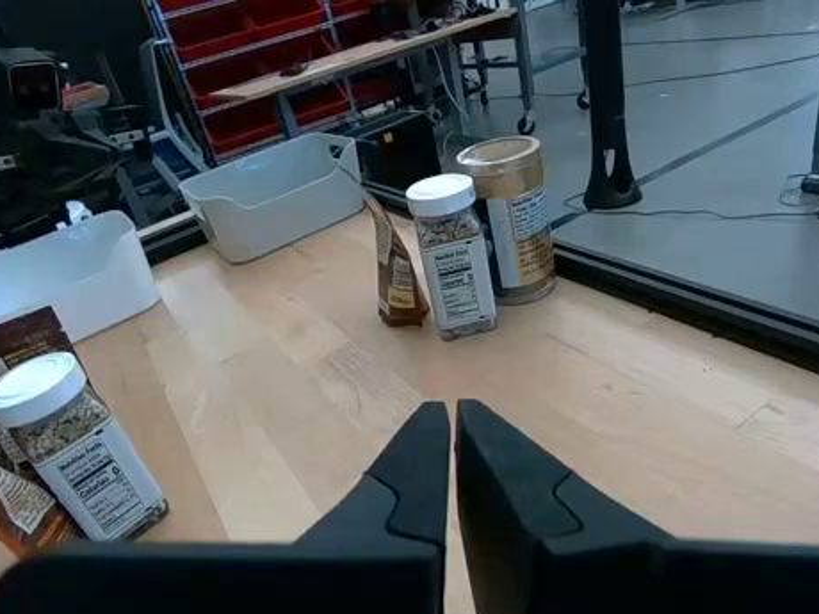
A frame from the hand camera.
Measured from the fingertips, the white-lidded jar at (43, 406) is 24cm away.
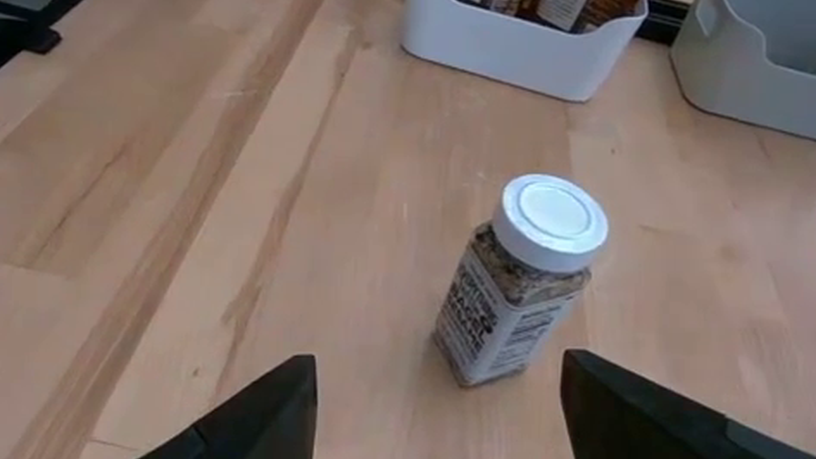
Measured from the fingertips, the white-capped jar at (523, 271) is 13cm away.
